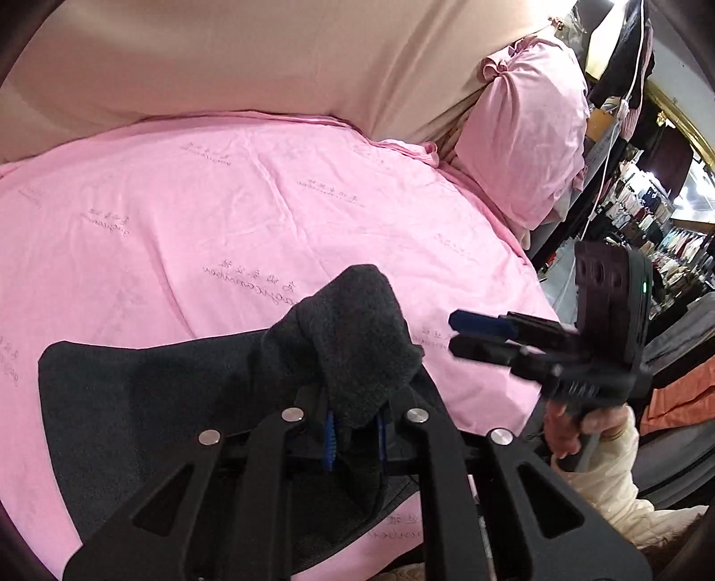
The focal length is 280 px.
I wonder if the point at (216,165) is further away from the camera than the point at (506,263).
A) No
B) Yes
A
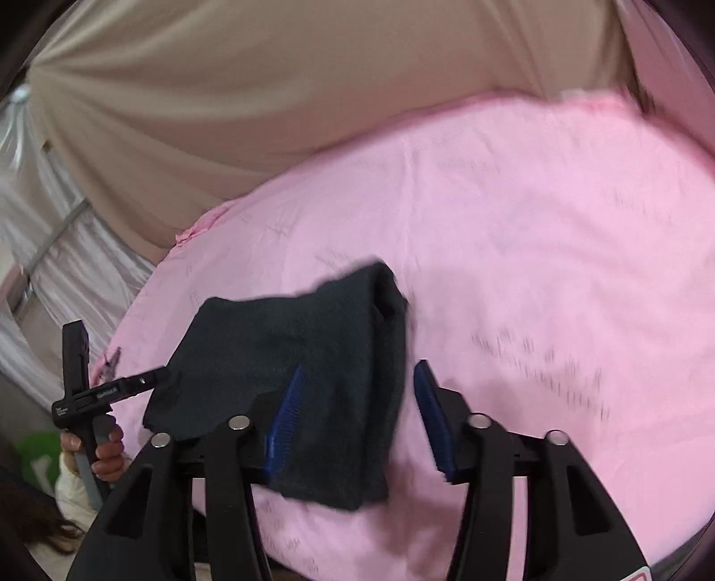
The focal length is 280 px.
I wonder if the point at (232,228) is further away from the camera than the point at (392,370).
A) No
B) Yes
B
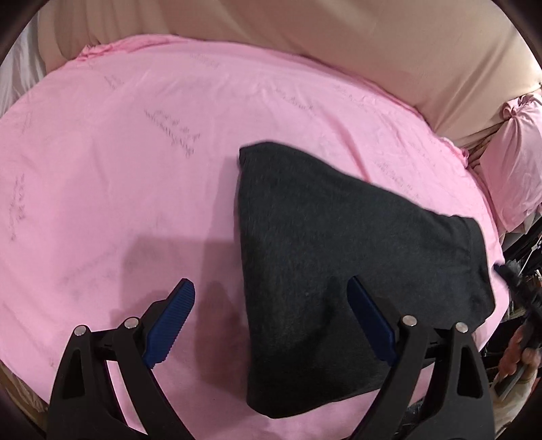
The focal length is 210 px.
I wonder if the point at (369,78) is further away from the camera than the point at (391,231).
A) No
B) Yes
B
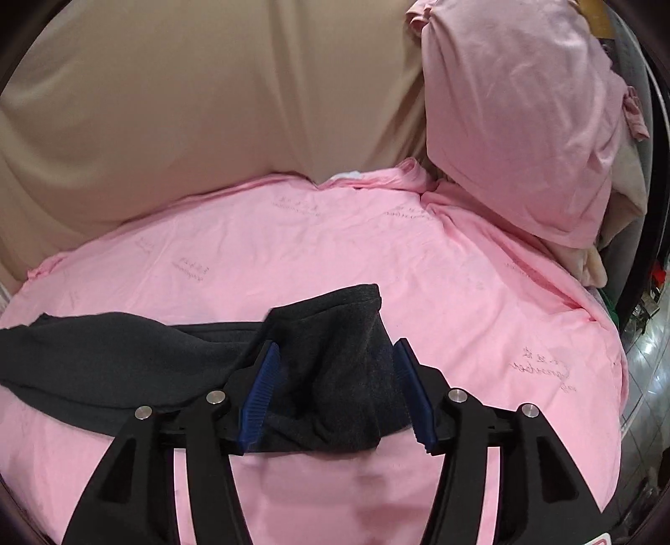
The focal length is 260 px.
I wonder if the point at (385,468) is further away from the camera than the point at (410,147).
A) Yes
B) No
B
